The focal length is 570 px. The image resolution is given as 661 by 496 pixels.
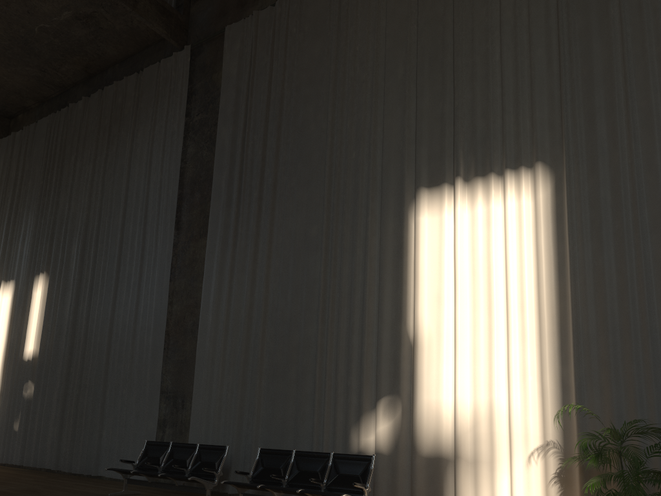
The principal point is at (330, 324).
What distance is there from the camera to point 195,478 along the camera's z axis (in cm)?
751

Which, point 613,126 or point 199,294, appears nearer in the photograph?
point 613,126

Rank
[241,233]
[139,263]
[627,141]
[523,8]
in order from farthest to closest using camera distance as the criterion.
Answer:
[139,263] > [241,233] > [523,8] > [627,141]

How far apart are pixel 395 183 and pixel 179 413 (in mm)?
5434

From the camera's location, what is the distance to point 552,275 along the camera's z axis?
668 centimetres

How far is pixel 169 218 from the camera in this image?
1094cm

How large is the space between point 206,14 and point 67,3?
109 inches

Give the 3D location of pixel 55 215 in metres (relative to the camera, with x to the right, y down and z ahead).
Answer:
(-6.48, -2.57, 13.36)

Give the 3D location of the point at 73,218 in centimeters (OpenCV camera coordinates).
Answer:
(-583, -240, 1286)

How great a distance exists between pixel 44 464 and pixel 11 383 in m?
2.40

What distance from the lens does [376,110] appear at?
338 inches

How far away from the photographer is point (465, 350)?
23.4ft

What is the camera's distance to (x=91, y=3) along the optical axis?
37.5 feet

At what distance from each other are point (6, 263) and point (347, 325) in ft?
34.2

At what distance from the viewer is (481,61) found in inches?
303

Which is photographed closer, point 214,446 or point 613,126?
point 613,126

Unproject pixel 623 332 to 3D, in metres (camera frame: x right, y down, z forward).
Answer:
(3.17, 0.08, 6.13)

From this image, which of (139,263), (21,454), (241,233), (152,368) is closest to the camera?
(241,233)

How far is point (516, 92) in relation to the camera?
7327 millimetres

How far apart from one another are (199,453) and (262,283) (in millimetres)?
2818

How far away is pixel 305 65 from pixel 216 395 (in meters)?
5.73

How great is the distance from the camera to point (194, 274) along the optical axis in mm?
10475

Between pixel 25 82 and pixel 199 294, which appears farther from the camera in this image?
pixel 25 82
